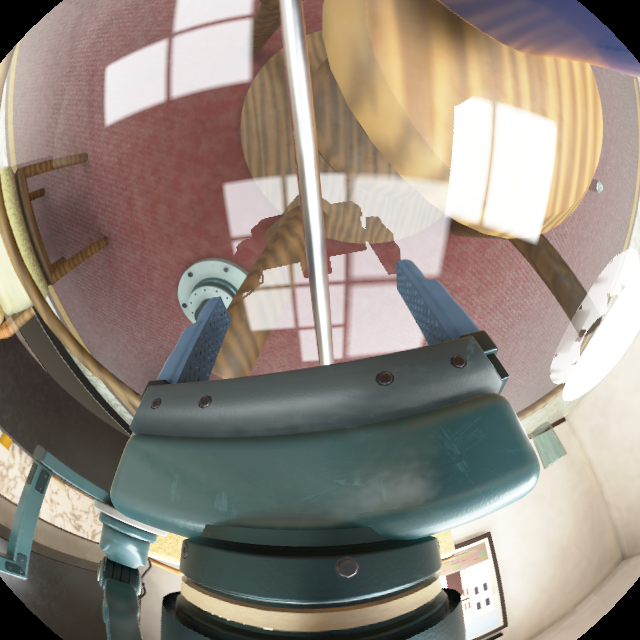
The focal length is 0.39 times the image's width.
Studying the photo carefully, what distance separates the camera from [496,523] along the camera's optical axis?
1674mm

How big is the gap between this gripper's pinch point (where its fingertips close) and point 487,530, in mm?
3490

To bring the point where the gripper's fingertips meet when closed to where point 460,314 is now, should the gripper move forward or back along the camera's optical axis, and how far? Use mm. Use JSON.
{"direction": "back", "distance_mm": 61}

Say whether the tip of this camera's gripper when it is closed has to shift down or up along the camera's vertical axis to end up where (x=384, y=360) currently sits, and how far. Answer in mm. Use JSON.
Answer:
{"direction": "down", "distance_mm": 29}

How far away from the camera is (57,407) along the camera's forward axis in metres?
1.004

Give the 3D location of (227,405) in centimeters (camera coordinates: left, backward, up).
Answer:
(2.5, -6.1, -2.3)

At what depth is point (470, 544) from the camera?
153.2 centimetres

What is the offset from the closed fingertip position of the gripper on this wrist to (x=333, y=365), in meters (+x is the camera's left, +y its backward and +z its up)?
(-0.011, 0.085, -0.030)

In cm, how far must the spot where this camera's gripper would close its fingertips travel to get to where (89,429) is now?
241.9

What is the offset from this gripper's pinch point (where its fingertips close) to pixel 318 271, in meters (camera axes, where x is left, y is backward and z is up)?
(-0.007, 0.009, 0.010)

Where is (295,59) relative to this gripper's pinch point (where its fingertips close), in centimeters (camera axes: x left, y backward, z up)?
(0.4, 8.1, 10.7)

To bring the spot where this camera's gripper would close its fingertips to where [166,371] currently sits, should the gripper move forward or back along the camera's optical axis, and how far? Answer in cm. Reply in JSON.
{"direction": "back", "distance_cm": 5.4}

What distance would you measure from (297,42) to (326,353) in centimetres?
19.8

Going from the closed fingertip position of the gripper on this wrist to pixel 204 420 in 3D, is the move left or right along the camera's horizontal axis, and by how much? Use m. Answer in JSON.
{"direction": "left", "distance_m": 0.024}

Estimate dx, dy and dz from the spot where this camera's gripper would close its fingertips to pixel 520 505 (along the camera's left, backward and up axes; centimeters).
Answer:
(-252.9, -157.9, -235.1)

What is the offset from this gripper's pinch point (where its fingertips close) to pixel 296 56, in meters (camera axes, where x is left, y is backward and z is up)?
(0.004, 0.082, 0.109)

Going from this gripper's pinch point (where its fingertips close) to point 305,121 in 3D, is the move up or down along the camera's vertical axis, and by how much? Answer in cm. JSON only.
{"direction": "up", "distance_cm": 7.8}

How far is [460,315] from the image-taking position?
9.0 centimetres
